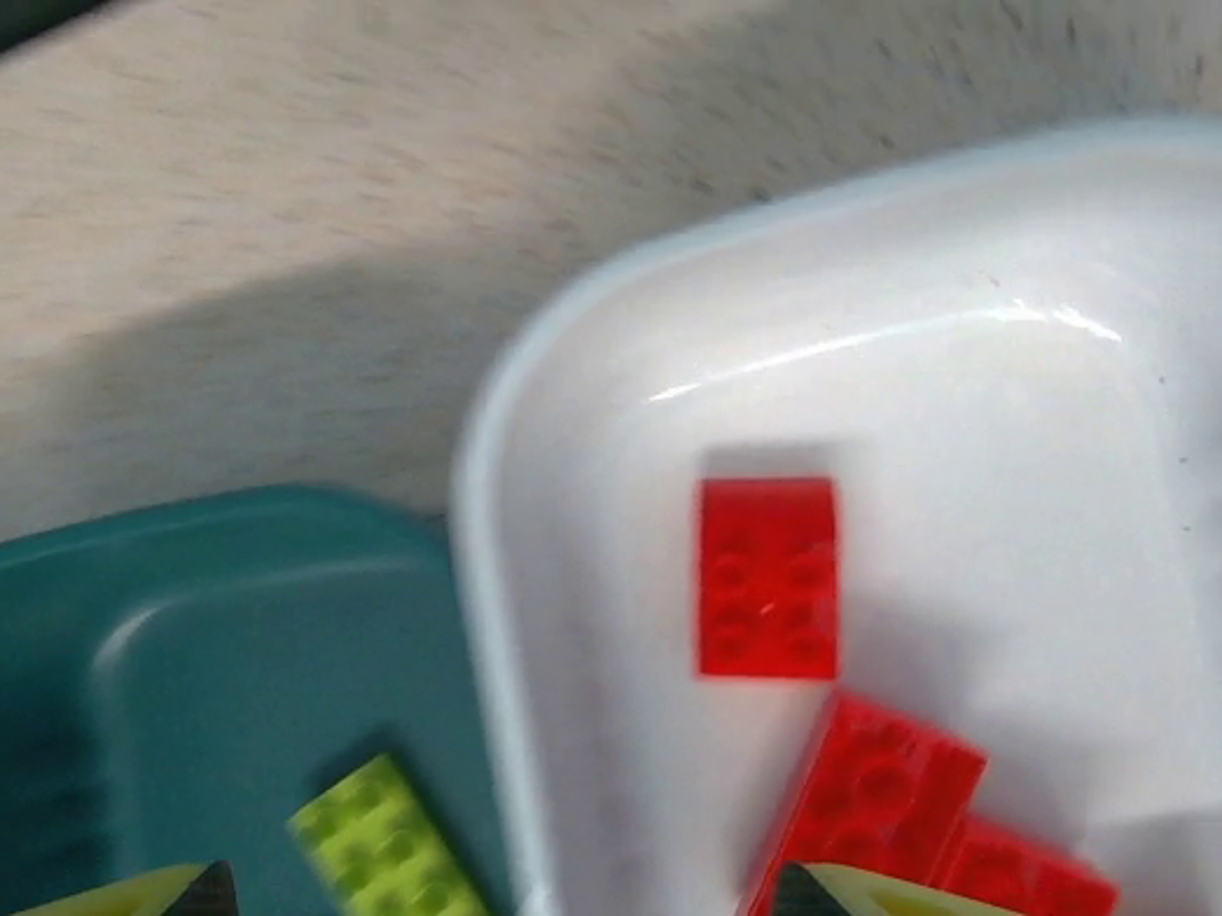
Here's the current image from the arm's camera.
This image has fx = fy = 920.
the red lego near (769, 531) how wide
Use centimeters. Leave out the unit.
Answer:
3.0
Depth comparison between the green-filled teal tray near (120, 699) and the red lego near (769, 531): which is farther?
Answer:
green-filled teal tray
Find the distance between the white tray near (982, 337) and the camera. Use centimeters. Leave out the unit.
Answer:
21.0
